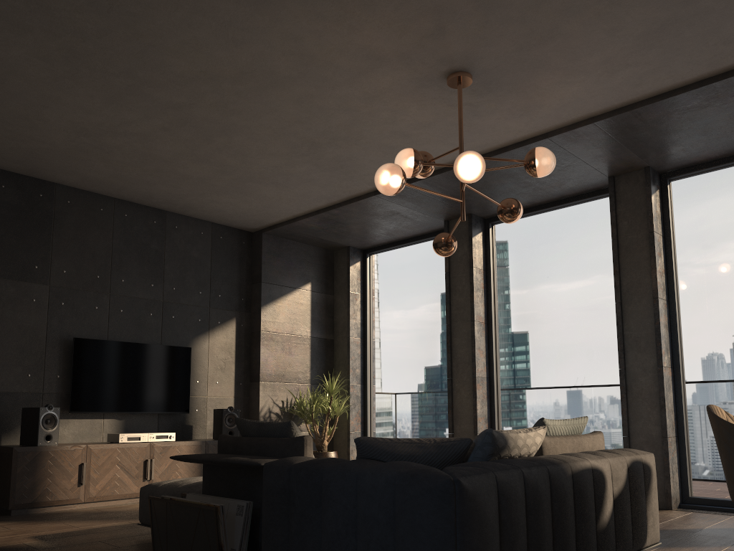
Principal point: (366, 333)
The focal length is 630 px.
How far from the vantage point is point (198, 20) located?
3.65m

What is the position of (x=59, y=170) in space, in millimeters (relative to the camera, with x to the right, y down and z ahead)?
(-2846, -1507, 5852)

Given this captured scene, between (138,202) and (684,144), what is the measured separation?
208 inches

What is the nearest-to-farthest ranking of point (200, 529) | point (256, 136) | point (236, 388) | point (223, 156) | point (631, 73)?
1. point (200, 529)
2. point (631, 73)
3. point (256, 136)
4. point (223, 156)
5. point (236, 388)

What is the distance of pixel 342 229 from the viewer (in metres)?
7.58

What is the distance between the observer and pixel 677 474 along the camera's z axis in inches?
215

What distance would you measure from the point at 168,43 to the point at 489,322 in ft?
14.3

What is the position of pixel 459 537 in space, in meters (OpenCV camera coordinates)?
(0.32, 0.71, 2.21)

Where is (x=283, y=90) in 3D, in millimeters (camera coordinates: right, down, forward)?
(-586, -1704, 4446)

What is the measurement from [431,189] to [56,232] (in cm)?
367

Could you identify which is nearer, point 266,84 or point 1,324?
point 266,84

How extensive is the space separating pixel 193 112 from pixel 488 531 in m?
3.85

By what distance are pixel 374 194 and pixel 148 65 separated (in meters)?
2.77

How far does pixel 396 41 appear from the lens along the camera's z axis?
3.87 m

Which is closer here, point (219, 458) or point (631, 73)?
point (219, 458)

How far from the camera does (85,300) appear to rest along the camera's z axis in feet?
20.5

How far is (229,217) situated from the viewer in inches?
285

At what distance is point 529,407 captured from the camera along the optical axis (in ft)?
21.7

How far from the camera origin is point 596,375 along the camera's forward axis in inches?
242

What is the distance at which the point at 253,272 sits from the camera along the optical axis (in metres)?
7.74

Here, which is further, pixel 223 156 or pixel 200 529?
pixel 223 156

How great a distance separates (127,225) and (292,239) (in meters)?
2.08

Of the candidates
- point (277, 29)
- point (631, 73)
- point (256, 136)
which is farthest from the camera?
point (256, 136)
